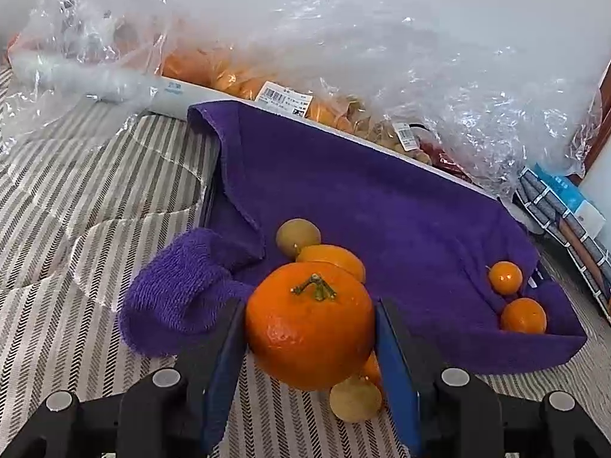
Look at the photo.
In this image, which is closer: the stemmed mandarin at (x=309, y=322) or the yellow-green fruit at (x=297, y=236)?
The stemmed mandarin is nearer the lens.

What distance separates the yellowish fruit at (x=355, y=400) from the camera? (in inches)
The depth is 6.2 in.

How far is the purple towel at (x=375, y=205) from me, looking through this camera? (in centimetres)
It's about 33.3 cm away.

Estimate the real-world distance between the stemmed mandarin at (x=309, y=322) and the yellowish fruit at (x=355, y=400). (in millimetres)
About 82 mm apart.

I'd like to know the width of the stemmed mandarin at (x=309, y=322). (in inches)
Approximately 1.6 in.

